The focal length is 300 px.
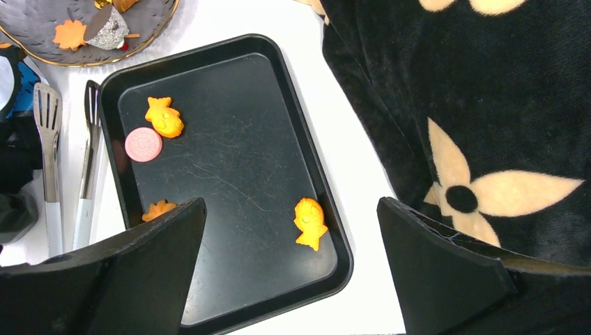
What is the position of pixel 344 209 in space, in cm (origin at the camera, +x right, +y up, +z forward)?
(6.4, -5.2, 38.3)

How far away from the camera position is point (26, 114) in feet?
1.167

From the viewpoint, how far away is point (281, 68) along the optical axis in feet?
1.282

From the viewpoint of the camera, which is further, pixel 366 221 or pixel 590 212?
pixel 366 221

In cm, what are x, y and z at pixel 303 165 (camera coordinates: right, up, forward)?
(1.2, 0.5, 39.0)

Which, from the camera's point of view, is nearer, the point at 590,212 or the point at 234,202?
the point at 590,212

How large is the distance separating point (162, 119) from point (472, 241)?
370mm

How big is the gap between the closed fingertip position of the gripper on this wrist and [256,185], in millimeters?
239

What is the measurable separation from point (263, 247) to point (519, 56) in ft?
1.021

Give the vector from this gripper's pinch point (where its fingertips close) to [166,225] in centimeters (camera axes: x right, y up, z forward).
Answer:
(-4.3, -0.3, -4.4)

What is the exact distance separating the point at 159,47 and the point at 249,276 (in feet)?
1.079

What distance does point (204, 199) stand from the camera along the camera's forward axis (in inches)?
14.86

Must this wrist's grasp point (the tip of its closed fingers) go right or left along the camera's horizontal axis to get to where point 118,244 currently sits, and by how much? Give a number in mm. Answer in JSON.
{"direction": "left", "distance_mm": 50}

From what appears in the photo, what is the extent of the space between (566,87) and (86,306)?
29.6 cm

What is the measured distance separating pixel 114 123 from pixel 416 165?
1.258ft

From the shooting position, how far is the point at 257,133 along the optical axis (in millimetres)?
396

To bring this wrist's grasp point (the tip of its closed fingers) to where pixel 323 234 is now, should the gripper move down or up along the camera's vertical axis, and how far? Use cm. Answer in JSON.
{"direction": "down", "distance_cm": 6.4}

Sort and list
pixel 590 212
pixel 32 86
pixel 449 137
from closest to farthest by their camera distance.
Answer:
pixel 590 212
pixel 449 137
pixel 32 86

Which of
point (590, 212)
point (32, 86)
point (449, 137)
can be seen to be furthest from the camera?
point (32, 86)

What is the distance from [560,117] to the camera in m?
0.219

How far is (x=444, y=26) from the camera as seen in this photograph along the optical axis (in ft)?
0.858

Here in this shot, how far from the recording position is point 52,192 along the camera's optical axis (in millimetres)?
355

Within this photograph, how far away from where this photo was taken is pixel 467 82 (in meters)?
0.258

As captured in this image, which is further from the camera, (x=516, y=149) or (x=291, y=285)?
(x=291, y=285)

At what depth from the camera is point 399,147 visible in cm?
37.9

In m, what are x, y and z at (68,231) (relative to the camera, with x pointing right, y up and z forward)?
(-0.275, -0.077, 0.364)

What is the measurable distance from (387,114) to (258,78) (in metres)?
0.178
